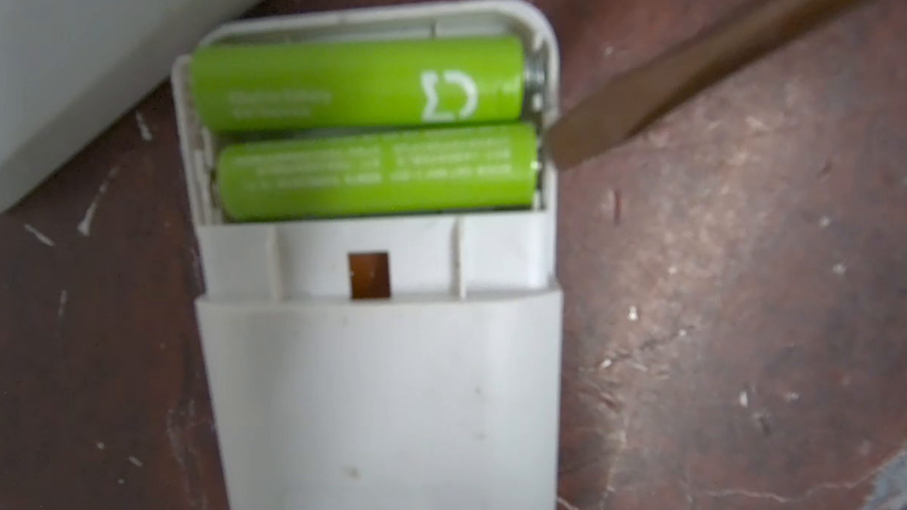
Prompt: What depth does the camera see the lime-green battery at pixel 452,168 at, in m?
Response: 0.065

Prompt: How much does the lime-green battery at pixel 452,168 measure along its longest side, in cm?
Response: 4.3

